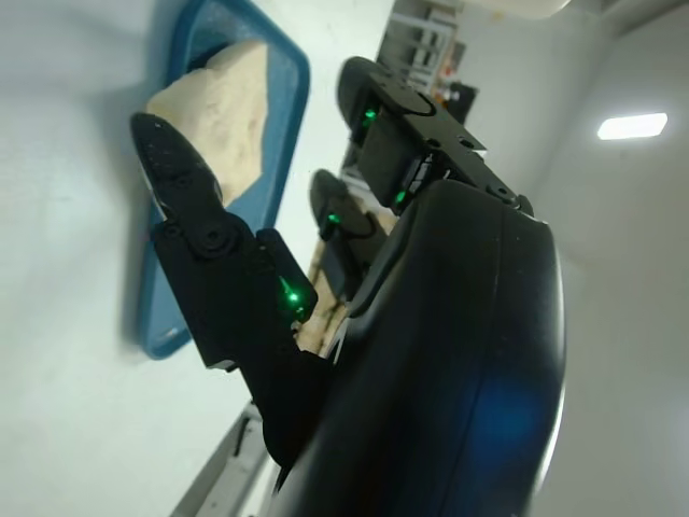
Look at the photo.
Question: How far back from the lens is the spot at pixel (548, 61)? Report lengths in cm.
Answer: 375.4 centimeters.

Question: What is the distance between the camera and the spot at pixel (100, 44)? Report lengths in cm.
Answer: 13.4 centimeters.

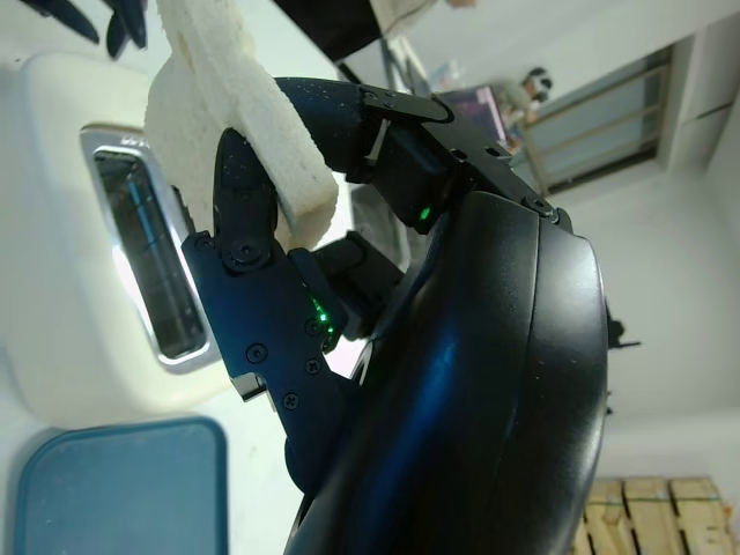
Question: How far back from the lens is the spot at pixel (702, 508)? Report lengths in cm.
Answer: 227.6 centimeters.

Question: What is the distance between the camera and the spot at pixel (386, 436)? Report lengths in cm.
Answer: 5.6 centimeters.

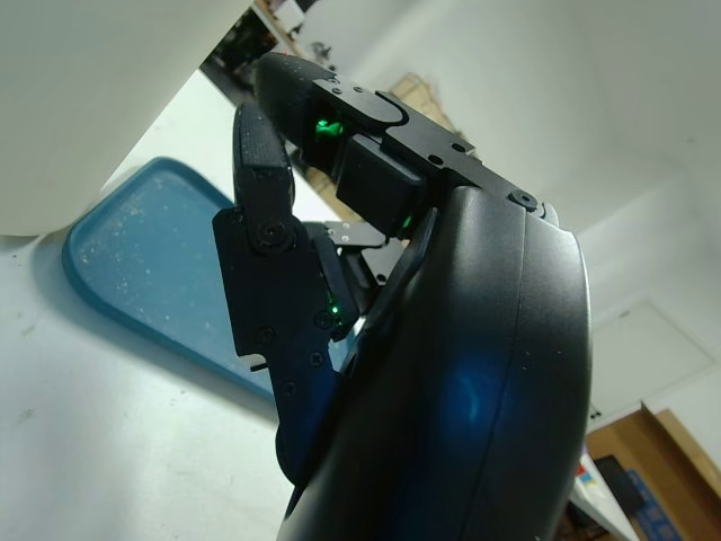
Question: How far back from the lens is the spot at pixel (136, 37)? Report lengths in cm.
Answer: 10.9 centimeters.

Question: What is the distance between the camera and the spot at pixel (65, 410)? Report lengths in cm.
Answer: 13.5 centimeters.

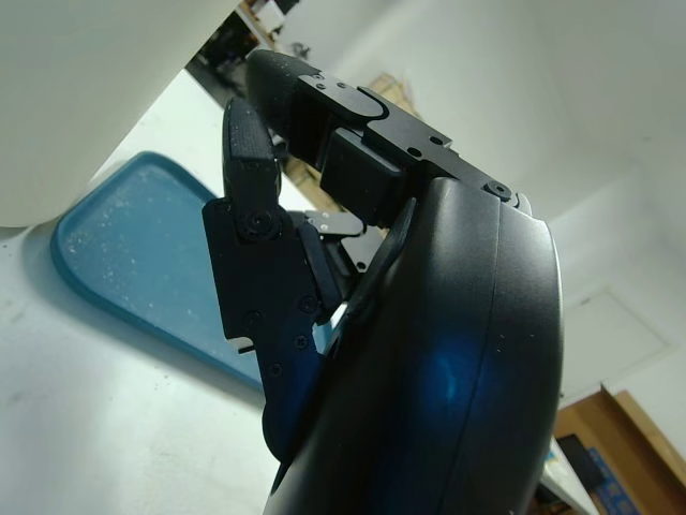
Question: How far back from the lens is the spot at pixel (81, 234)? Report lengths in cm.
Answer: 18.5 centimeters.

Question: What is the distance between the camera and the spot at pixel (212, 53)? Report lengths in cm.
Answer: 348.3 centimeters.

